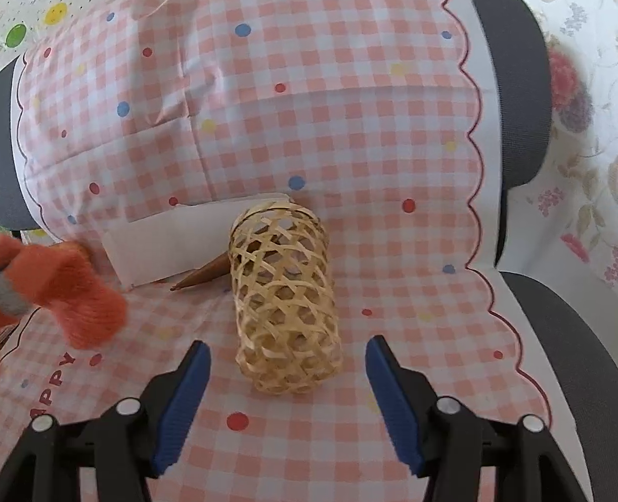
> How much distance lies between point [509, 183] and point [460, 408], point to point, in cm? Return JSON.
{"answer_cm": 30.1}
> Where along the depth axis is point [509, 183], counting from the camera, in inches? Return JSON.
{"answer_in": 11.2}
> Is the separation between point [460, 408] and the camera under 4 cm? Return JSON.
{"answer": false}
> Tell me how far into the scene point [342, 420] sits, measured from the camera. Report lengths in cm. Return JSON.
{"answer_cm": 18.5}
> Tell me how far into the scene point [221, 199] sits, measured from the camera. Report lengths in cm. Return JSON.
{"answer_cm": 30.2}
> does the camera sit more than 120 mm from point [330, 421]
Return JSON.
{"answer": true}
